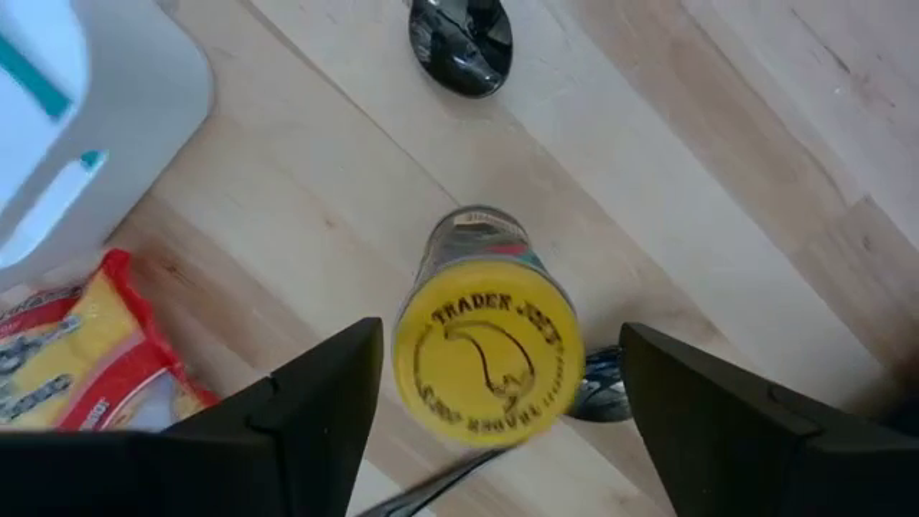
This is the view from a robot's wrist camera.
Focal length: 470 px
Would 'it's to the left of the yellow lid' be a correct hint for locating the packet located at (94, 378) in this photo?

yes

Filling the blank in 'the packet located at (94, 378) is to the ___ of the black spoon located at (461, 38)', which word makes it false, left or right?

right

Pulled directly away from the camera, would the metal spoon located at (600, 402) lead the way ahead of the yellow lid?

yes

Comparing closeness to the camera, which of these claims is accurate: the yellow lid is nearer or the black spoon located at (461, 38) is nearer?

the yellow lid is nearer

